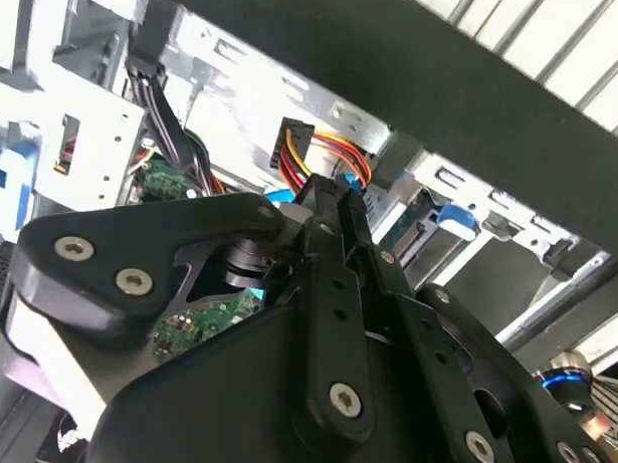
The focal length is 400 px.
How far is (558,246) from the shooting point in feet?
0.572

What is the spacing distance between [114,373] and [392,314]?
0.064 m

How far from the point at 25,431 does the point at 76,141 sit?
32.2cm

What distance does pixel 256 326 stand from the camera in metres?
0.078

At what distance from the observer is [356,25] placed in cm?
12.0

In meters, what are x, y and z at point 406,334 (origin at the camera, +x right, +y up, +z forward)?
(0.022, -0.023, 0.090)

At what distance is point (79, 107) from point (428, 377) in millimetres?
154

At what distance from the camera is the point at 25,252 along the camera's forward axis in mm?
64

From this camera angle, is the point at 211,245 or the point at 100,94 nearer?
the point at 211,245

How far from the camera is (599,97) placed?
11.73 inches

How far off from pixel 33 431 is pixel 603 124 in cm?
54.1

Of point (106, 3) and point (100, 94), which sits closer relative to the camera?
point (106, 3)

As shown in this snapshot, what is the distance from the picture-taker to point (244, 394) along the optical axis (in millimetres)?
65

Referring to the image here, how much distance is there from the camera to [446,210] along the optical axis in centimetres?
17.2

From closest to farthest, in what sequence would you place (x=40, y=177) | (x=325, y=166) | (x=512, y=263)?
(x=40, y=177) < (x=512, y=263) < (x=325, y=166)

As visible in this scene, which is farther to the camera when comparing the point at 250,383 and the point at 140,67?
the point at 140,67

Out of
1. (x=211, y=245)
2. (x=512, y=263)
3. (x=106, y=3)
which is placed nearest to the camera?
(x=211, y=245)

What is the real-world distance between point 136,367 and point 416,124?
11.3 cm

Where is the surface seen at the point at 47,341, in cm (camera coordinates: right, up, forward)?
(-4.3, -1.8, 6.5)

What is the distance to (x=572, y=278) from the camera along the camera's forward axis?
178mm

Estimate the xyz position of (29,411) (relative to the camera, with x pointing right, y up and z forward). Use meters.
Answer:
(-0.255, -0.164, 0.359)

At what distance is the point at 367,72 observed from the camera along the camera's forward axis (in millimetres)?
128
